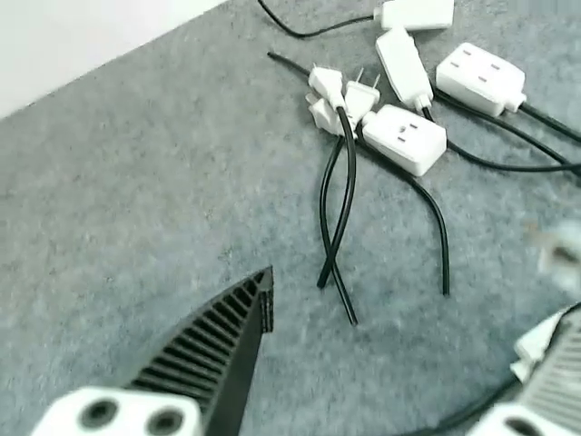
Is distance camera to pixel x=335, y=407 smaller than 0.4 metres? Yes
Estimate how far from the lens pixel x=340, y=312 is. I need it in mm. 244 millimetres.
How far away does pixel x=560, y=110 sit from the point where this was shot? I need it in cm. Approximately 25.3 centimetres.
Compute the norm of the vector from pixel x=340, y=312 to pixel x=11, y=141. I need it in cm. Roughly 41.2 centimetres in a straight line.
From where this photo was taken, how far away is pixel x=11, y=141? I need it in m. It's 0.444 metres away.
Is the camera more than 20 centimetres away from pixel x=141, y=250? Yes
